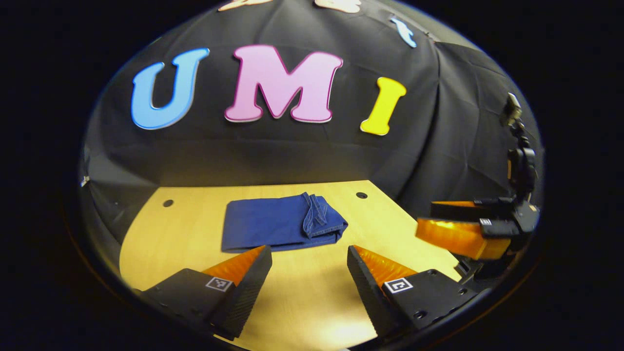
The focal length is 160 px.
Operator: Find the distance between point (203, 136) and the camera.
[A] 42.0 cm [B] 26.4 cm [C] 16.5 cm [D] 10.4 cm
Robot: A
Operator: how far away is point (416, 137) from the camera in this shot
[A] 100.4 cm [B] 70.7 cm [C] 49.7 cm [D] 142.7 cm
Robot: B
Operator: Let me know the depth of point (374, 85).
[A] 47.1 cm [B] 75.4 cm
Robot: A
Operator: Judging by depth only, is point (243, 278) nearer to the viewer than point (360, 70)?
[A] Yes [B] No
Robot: A
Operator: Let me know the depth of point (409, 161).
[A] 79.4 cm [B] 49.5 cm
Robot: A
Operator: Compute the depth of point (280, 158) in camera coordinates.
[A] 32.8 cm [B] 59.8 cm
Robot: B
